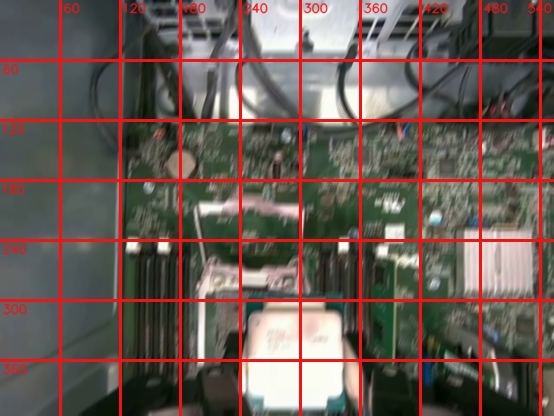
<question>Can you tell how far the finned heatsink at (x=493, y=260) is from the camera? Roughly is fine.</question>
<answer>It's 218 millimeters away.</answer>
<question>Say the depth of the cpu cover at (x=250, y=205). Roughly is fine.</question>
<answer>About 232 millimeters.</answer>
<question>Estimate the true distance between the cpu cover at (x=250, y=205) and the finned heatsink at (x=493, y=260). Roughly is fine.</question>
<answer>It comes to 161 millimeters.</answer>
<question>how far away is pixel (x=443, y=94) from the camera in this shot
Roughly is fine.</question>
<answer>The depth is 224 millimeters.</answer>
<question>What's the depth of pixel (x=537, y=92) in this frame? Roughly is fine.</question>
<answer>I'd say 234 millimeters.</answer>
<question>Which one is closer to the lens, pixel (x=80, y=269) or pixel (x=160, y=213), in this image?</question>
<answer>The closer one is pixel (x=80, y=269).</answer>
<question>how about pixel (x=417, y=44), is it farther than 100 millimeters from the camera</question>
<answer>Yes</answer>
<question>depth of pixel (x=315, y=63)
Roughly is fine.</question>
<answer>Depth: 250 millimeters.</answer>
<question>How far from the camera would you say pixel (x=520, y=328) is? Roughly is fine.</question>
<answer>About 227 millimeters from the camera.</answer>
